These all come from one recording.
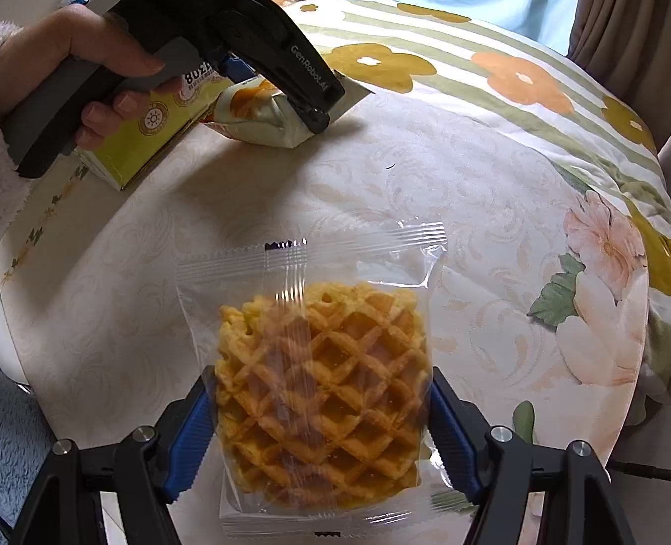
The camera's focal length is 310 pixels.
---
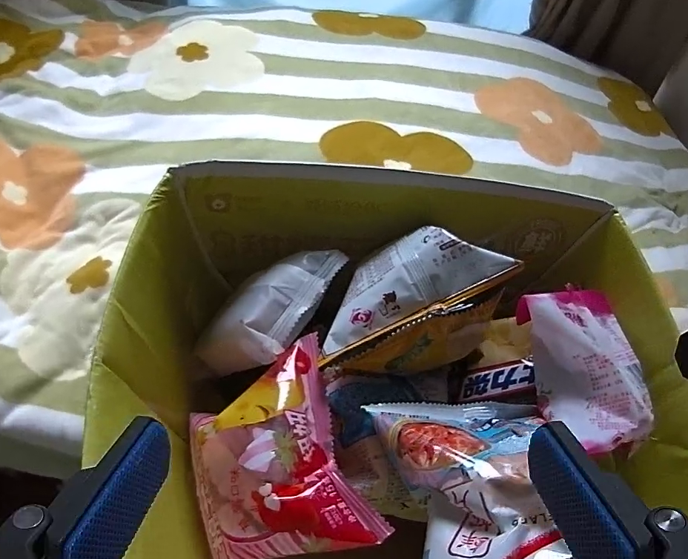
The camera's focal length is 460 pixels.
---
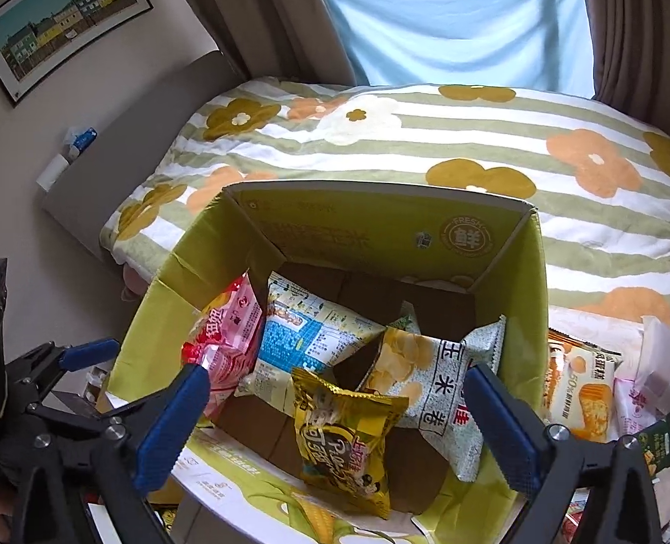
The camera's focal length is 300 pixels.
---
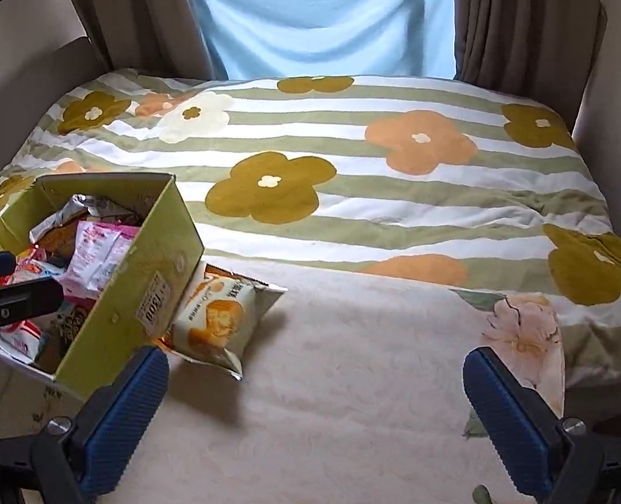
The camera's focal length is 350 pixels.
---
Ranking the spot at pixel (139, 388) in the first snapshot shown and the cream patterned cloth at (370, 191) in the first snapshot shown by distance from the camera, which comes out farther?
The cream patterned cloth at (370, 191) in the first snapshot shown.

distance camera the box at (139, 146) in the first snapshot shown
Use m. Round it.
About 0.21 m.

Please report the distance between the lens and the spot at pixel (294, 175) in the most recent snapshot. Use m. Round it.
About 0.80 m.

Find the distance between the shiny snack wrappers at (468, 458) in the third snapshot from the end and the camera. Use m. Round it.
About 0.18 m.

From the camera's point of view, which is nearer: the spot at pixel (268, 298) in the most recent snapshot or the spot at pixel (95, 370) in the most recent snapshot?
The spot at pixel (95, 370) in the most recent snapshot.

